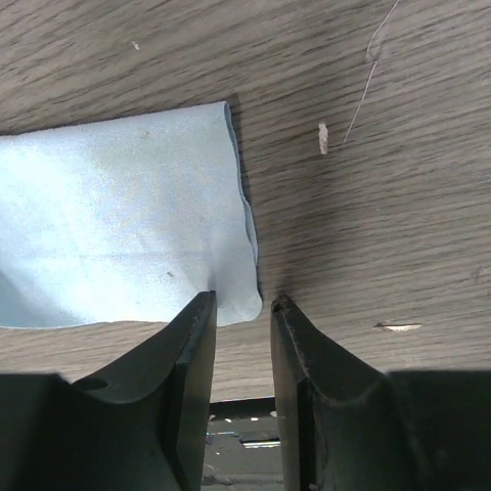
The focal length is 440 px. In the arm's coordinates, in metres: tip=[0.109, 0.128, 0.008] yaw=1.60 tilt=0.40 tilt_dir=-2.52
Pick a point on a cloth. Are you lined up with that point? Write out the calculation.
Cloth: at (69, 225)
Spot straight below the gripper: (241, 302)
Error right in the picture ≈ -0.058 m
Error up in the picture ≈ 0.023 m
Picture right, in the arm's axes = (cos(yaw), sin(yaw)) = (cos(1.60), sin(1.60)) = (-0.029, 1.000)
Picture up, in the arm's axes = (-sin(yaw), cos(yaw)) = (-1.000, -0.029)
Move = error right * picture right + error up * picture up = -0.058 * (-0.029, 1.000) + 0.023 * (-1.000, -0.029) = (-0.021, -0.059) m
New position = tip + move = (0.109, 0.128) + (-0.021, -0.059) = (0.088, 0.069) m
Length of the move = sqrt((-0.021)^2 + (-0.059)^2) = 0.063 m
Lined up (within 0.02 m)? 0.063 >= 0.02, so no
